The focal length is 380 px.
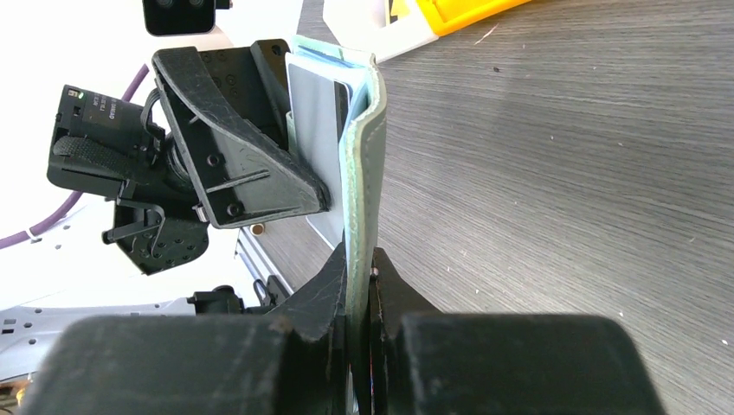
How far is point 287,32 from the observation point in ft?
2.199

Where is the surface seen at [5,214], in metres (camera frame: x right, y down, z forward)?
(-0.562, 0.009, 0.573)

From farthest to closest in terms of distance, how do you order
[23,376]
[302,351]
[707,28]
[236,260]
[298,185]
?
[236,260]
[23,376]
[707,28]
[298,185]
[302,351]

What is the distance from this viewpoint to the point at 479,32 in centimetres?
32.0

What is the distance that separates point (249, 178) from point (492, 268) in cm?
19.8

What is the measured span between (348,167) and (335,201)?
0.075 metres

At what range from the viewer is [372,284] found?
98 mm

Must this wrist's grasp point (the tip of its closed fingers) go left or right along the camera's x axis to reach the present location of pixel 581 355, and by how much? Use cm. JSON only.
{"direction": "right", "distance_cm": 2.1}

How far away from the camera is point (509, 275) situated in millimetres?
282

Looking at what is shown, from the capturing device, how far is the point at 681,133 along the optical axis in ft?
0.665

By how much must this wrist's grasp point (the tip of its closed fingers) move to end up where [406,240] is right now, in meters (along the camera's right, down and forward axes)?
(0.041, 0.015, 0.229)

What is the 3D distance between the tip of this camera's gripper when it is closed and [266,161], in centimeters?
7.1

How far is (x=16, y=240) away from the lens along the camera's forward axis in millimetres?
296

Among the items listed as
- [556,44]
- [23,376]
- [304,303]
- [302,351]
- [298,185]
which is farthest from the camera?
[23,376]

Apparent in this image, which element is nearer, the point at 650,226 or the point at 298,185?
the point at 298,185

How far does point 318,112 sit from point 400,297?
0.092 metres

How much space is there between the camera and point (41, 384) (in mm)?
30

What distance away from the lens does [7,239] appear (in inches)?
11.65

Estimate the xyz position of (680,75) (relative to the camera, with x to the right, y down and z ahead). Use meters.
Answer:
(0.172, -0.074, 0.204)

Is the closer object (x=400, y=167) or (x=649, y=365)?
(x=649, y=365)

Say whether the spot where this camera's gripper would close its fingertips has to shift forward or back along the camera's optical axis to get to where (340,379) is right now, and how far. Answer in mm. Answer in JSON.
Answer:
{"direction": "back", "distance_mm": 73}

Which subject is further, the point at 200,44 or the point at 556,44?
the point at 556,44

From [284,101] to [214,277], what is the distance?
690 mm

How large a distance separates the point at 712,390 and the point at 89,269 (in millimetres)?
433

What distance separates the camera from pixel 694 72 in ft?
0.656

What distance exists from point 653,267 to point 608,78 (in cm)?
11.9

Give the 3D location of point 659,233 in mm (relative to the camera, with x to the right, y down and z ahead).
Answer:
(163, 14, 208)
